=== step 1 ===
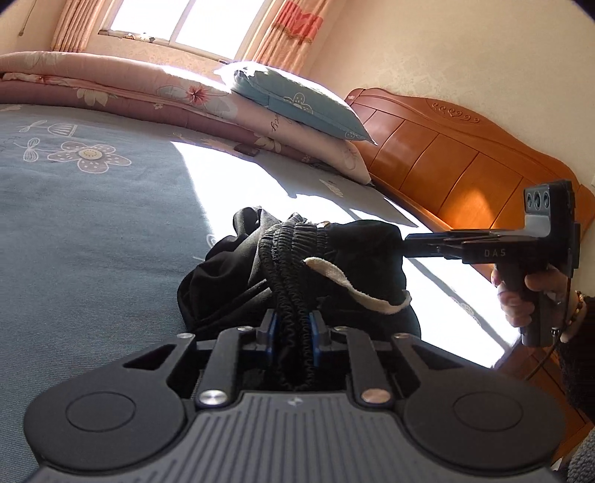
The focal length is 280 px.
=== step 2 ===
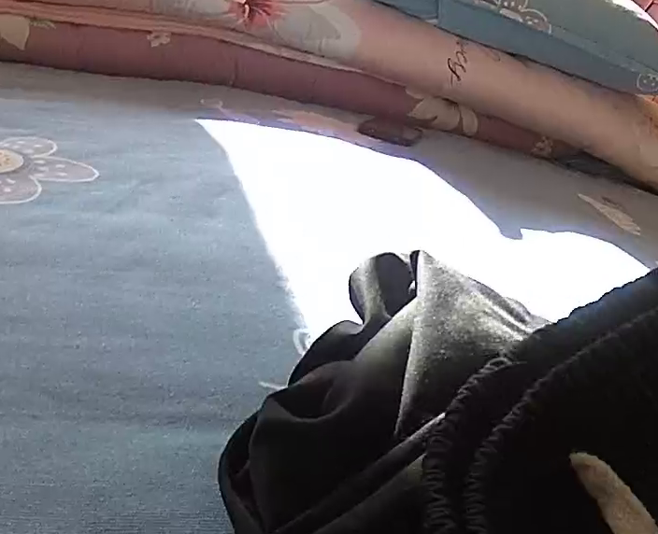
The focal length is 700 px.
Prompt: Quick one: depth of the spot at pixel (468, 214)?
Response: Close to 68.3 centimetres.

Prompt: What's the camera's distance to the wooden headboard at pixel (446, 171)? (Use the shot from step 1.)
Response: 113.7 centimetres, roughly.

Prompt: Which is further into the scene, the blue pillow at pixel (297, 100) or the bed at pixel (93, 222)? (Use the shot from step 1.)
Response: Farther: the blue pillow

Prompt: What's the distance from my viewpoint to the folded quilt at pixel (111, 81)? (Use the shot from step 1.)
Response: About 65.9 centimetres.

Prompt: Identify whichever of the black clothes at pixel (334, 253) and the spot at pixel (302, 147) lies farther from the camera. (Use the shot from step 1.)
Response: I'd go with the spot at pixel (302, 147).

